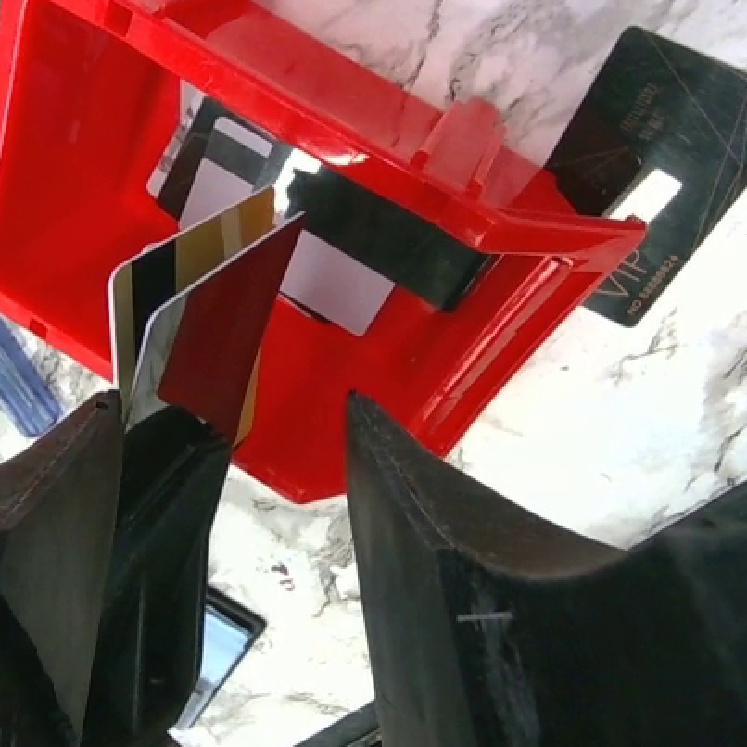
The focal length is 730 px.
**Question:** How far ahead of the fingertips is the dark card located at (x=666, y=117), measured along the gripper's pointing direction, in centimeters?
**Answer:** 10.1

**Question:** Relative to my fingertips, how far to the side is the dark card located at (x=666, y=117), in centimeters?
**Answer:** right 12.4

